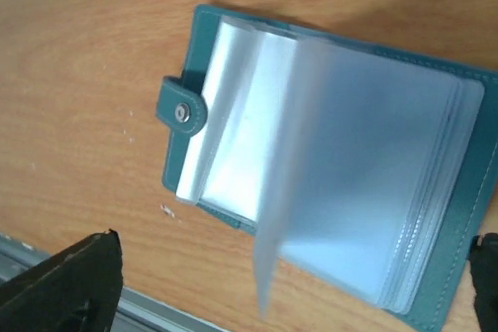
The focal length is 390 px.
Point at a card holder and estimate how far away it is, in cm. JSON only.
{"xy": [421, 279], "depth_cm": 14.7}
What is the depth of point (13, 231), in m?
0.324
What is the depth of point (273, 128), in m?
0.177
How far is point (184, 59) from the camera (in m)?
0.220
